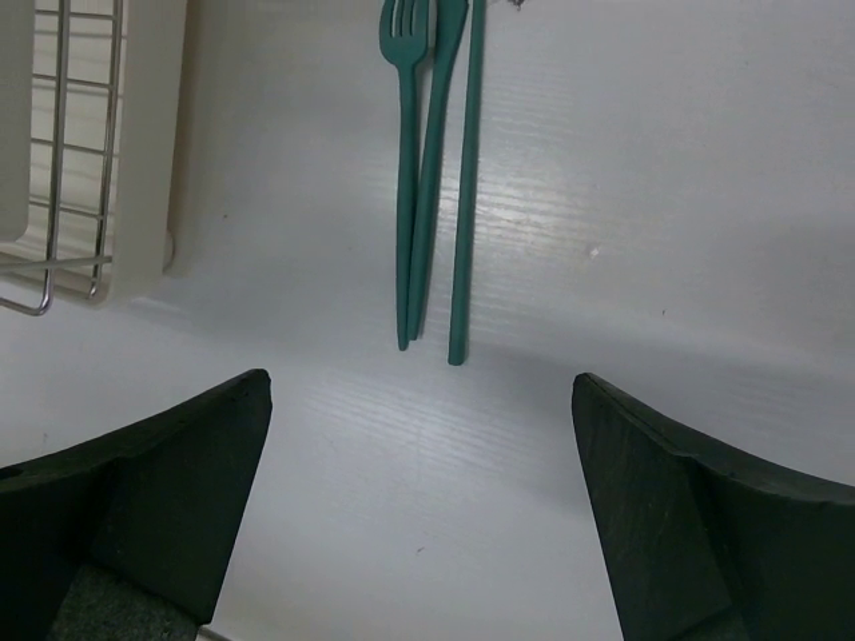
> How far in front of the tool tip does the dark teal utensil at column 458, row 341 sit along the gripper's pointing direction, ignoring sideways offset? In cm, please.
Depth-wise, along the approach, the dark teal utensil at column 458, row 341 lies in front of the fingers by 7.0 cm.
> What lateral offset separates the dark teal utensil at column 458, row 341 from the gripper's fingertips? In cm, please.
Laterally, the dark teal utensil at column 458, row 341 lies away from the gripper tips by 1.5 cm to the right.
